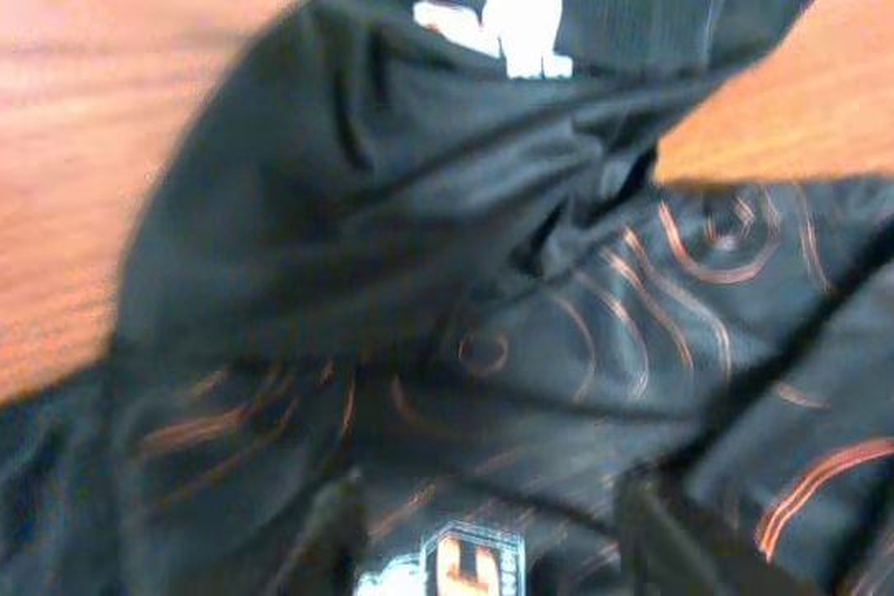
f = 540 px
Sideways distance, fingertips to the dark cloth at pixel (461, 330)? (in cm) Left by 0.9 cm.
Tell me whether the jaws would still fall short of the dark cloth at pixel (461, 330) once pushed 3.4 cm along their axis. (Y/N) Y.
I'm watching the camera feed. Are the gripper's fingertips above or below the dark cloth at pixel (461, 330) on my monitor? Below.
